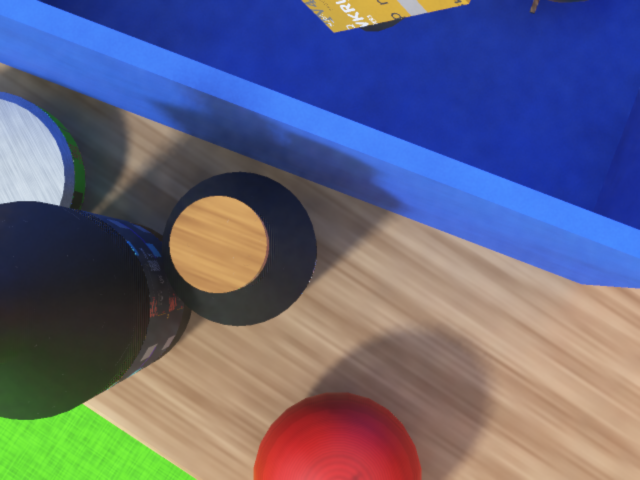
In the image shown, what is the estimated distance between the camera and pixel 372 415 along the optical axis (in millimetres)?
536

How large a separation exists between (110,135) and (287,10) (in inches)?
4.32

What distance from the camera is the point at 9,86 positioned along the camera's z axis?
593mm

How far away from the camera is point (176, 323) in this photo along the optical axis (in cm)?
53.4

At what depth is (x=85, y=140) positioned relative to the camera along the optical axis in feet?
1.945

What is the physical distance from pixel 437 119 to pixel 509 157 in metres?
0.041

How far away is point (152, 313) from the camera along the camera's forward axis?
1.467 ft

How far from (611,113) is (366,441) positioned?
0.210m

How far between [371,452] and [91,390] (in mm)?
164

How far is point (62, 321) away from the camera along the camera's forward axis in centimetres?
36.7

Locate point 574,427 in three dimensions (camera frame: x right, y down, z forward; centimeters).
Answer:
(12.8, 9.5, 59.0)

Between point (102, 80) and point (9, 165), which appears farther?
point (9, 165)

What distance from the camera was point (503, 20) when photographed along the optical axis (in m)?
0.591

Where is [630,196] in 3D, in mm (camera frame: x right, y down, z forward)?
(139, -19, 523)

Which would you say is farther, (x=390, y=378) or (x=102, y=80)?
(x=390, y=378)

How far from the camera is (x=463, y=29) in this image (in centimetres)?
59.1

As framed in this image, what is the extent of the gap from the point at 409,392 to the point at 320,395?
0.193ft

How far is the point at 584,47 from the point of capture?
1.938 ft

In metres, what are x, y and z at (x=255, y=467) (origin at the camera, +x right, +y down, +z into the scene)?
(-0.030, 0.106, 0.544)

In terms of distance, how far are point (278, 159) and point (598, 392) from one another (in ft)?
0.669
